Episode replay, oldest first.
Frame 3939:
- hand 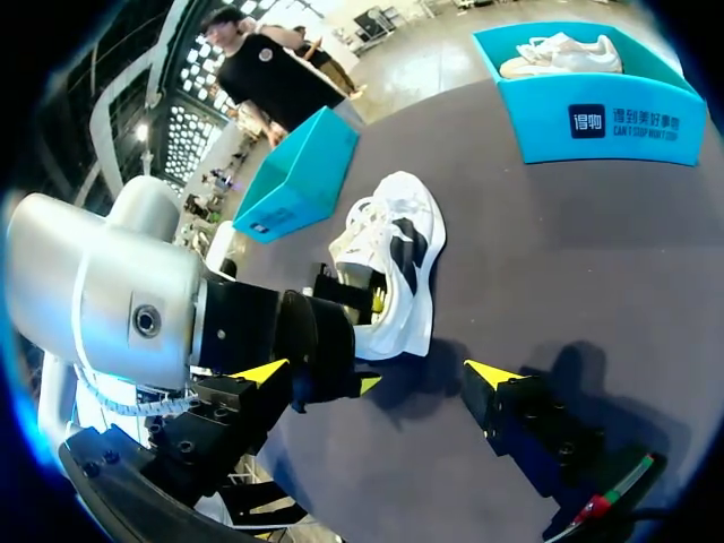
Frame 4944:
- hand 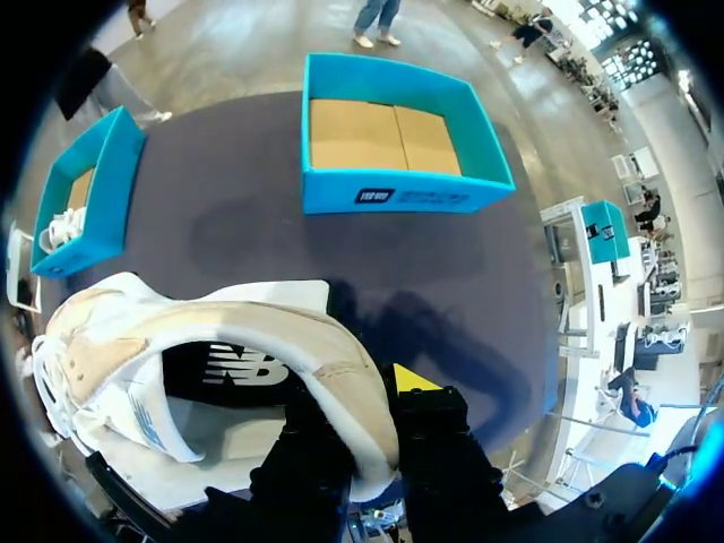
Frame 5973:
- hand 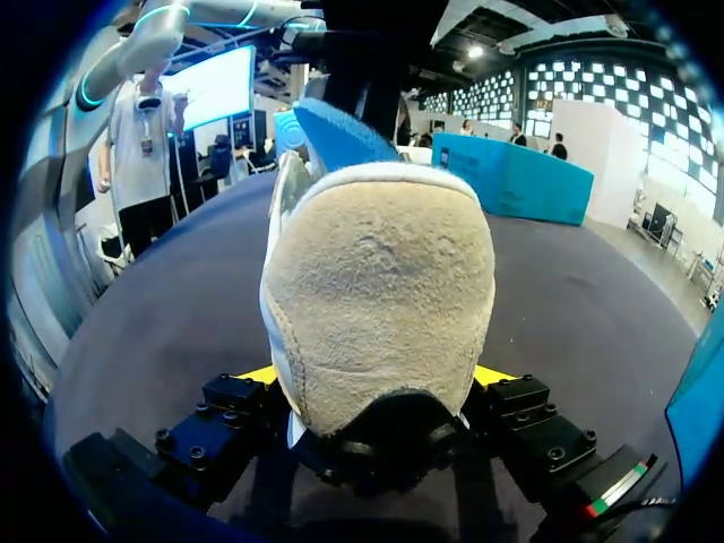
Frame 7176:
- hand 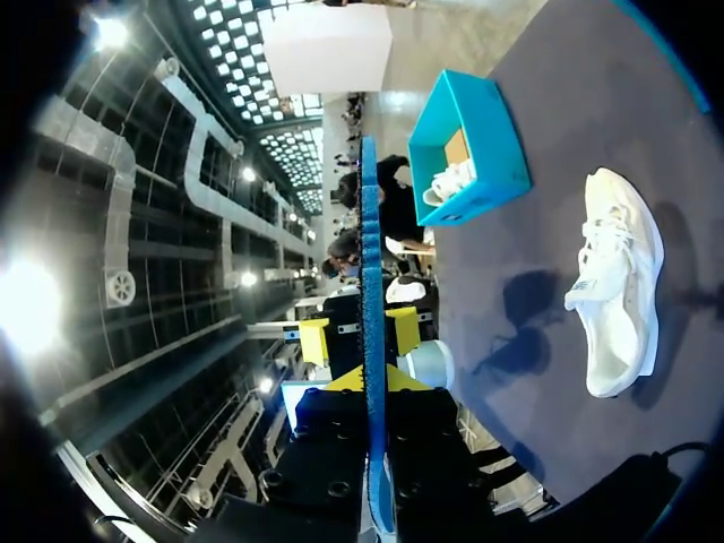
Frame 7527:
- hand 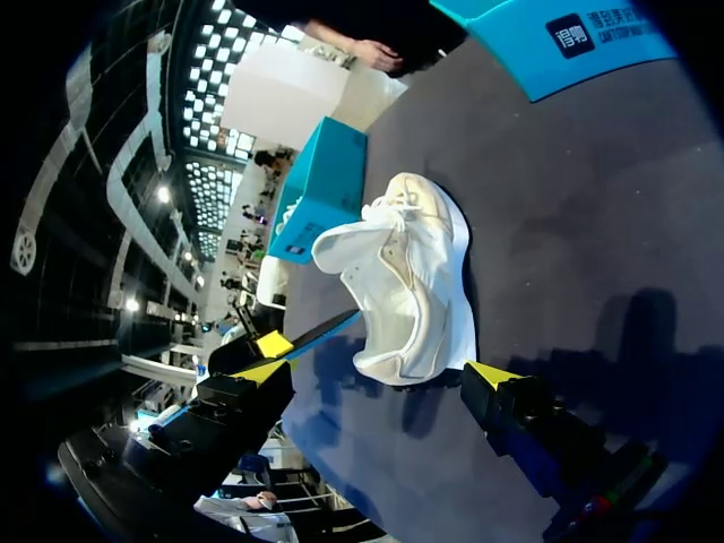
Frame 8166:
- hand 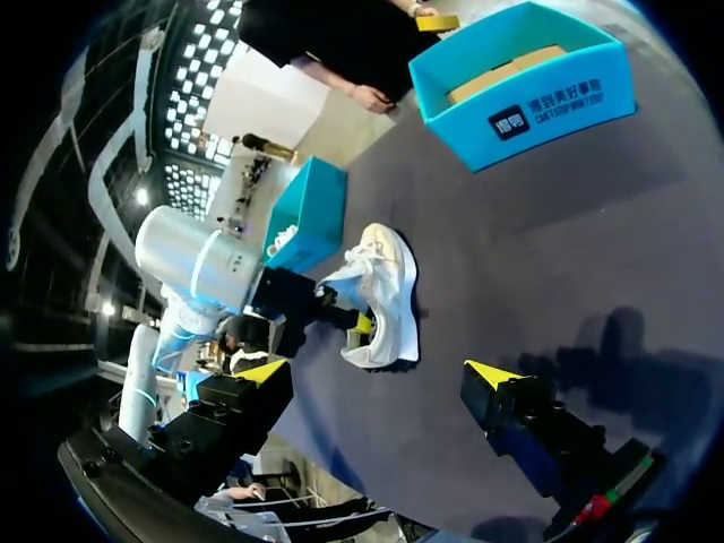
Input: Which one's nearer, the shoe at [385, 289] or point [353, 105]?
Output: shoe at [385, 289]
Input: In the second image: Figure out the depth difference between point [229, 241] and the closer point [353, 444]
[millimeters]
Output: 284
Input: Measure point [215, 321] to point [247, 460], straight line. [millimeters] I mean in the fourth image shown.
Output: 4528
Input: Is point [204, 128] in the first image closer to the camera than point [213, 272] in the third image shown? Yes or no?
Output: no
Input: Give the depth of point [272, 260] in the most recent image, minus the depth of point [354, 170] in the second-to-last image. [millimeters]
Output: 186
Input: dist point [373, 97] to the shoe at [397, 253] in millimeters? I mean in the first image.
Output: 3542
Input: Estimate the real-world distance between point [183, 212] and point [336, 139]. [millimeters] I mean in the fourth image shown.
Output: 5180
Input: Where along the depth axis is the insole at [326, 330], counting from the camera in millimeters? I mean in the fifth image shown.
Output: 228
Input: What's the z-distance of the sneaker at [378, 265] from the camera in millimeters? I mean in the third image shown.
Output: 52
